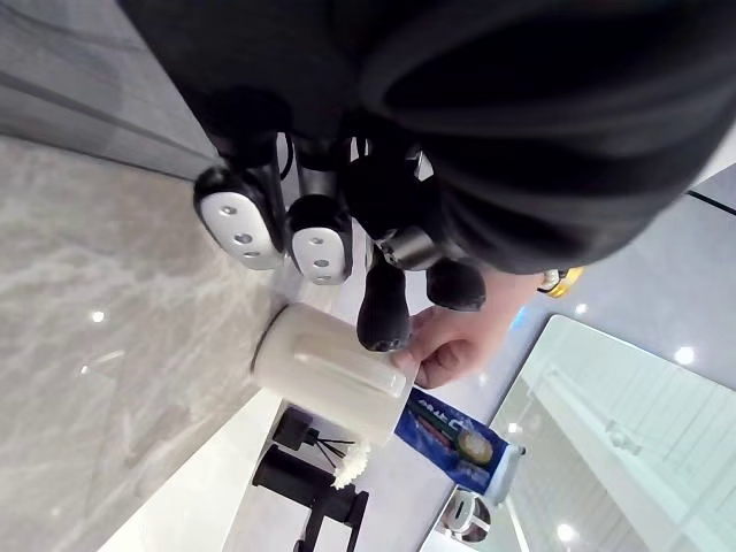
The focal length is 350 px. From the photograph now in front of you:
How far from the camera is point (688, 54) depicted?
0.119 ft

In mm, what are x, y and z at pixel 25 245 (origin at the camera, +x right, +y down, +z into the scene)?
(-73, -9, 72)

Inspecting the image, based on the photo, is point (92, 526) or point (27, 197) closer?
point (27, 197)

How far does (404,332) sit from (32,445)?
0.120 m

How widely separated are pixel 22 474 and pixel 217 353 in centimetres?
10.1

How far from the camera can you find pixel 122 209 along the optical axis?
0.092 meters

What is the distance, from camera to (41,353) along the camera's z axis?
88mm

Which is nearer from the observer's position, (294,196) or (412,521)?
(294,196)

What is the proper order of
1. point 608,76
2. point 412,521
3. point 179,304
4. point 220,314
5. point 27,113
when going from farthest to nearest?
1. point 412,521
2. point 220,314
3. point 179,304
4. point 27,113
5. point 608,76

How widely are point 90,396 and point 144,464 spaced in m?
0.080

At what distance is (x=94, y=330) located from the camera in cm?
10.3

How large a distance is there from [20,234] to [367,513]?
634 millimetres

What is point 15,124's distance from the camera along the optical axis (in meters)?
0.063

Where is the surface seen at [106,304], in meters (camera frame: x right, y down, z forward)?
(-0.079, 0.004, 0.102)

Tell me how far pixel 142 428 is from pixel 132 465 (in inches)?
0.89

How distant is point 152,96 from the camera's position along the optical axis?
90mm

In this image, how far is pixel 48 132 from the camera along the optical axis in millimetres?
69

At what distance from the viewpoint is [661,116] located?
4.2 centimetres

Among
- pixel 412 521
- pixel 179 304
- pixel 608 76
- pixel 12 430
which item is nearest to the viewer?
pixel 608 76

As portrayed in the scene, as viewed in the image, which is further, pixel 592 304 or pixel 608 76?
pixel 592 304

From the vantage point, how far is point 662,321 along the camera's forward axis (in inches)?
18.30

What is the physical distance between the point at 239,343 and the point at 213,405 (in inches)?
1.79

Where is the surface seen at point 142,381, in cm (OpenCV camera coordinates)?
(-9.4, 3.7, 13.9)
